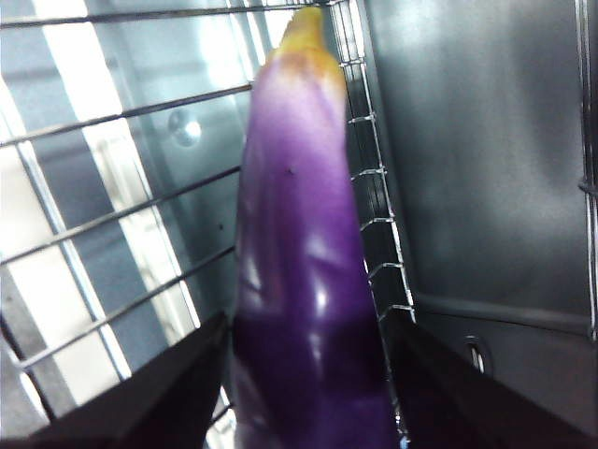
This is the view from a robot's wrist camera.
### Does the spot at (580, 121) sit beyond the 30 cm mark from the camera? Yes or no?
No

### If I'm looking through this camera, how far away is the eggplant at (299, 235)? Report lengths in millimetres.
101 mm

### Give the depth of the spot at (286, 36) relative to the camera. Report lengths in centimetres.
11.4 cm

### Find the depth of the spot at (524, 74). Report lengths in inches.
8.5 in

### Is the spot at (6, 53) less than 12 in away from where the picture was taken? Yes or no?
Yes

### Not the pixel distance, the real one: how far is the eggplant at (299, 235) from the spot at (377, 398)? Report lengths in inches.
1.7 in

